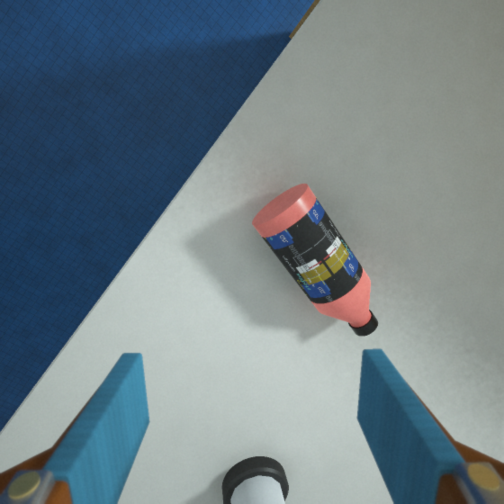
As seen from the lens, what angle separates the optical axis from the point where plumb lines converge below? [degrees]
18
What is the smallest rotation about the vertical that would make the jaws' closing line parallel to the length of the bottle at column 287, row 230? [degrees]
54
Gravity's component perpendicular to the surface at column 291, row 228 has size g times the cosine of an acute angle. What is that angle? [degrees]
14
